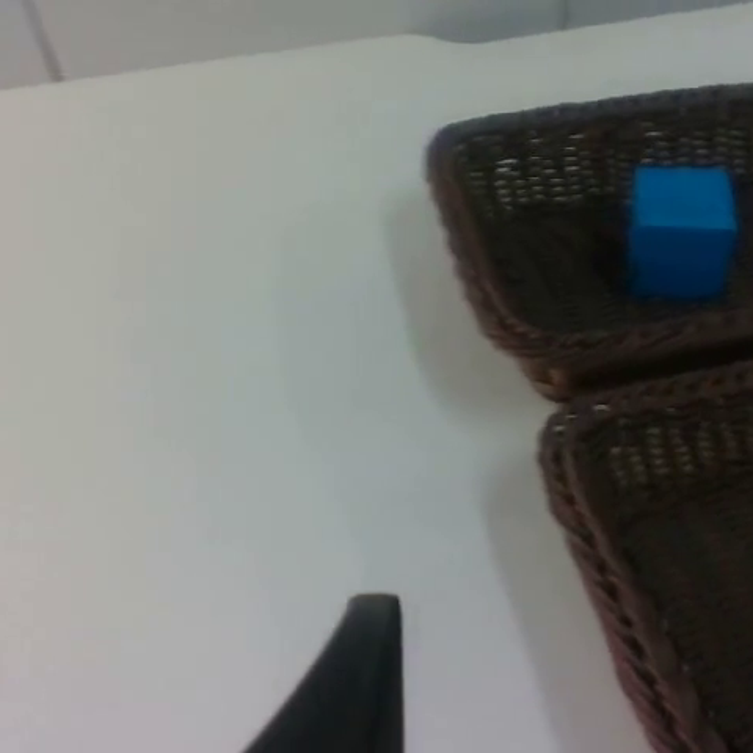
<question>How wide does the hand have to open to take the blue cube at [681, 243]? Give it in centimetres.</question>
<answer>About 5.3cm, judging by the image.</answer>
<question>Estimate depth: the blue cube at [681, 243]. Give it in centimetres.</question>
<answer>Close to 50.4cm.</answer>
